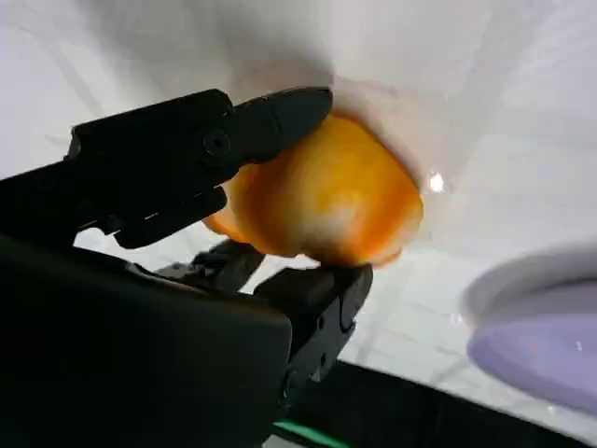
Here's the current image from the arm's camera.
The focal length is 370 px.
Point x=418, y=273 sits 226 mm from the camera.
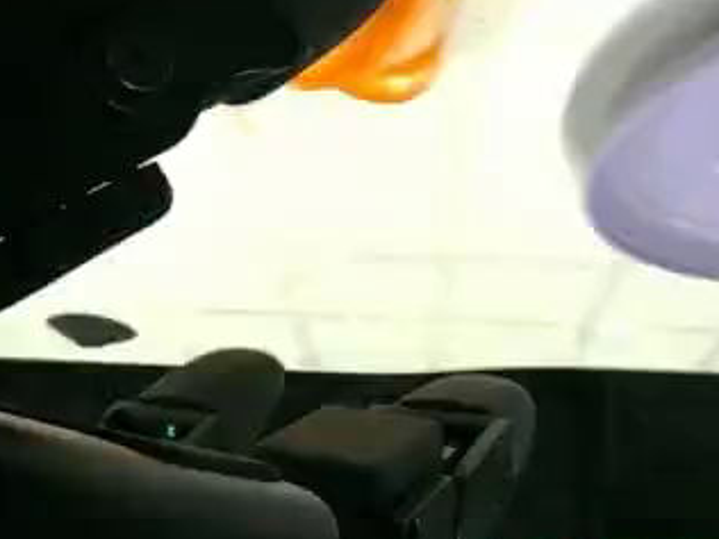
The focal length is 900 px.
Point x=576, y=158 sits 354 mm from the camera.
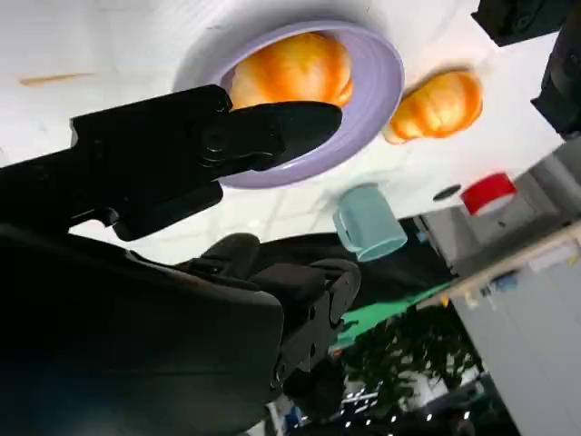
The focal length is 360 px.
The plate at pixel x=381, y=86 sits 321 mm from the camera.
